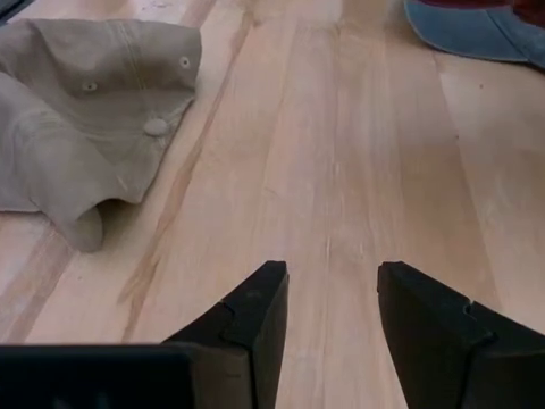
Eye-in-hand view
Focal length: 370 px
Which has the lower depth value, the spot at [195, 115] or the spot at [518, 378]? Answer in JSON. -> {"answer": "spot at [518, 378]"}
Which has the lower depth value, the spot at [256, 197] or the spot at [165, 39]? Answer in JSON. -> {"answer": "spot at [256, 197]"}
Which has the lower depth value, the spot at [371, 184] or the spot at [435, 111]? Answer in JSON. -> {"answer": "spot at [371, 184]"}
What distance separates the spot at [416, 170] from the camera, in mm? A rough figure will do. Answer in JSON. -> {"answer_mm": 251}
how far is it the spot at [165, 39] to the spot at [371, 184]
In mm, please. A rough figure will do. Answer in JSON. -> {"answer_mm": 181}
